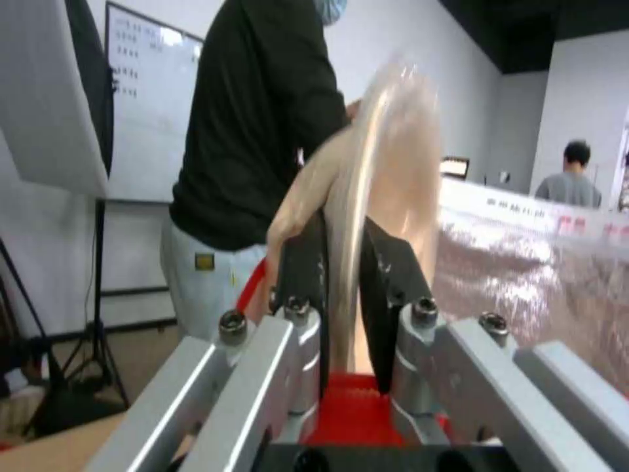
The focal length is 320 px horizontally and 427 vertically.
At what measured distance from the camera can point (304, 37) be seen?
75.4cm

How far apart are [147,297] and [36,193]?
2.648ft

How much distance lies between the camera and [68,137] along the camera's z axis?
45.22 inches

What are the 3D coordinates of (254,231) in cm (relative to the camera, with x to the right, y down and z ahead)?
(-14.9, -1.1, 80.9)

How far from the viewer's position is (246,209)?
80.5 centimetres

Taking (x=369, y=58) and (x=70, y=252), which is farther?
(x=369, y=58)

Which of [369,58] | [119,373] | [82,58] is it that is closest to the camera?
[82,58]

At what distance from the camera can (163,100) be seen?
211.0 cm

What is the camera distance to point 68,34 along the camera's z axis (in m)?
1.015

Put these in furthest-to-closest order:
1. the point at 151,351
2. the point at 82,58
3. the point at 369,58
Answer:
the point at 369,58 > the point at 151,351 > the point at 82,58

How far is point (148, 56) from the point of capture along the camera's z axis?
201.1cm

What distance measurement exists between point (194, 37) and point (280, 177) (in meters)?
1.767

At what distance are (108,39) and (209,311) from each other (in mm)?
1765

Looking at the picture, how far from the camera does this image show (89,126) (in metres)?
1.125

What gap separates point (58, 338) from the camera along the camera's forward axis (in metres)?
1.967

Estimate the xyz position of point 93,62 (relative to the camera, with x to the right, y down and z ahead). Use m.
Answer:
(-0.837, -0.498, 1.201)

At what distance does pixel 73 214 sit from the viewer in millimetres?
2015

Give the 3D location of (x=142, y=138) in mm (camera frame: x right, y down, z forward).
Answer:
(-1113, -482, 2066)

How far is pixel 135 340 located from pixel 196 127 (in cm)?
190.9

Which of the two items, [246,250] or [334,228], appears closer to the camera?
[334,228]

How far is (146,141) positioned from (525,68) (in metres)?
5.441

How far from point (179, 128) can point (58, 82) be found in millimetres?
1138

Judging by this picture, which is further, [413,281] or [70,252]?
[70,252]
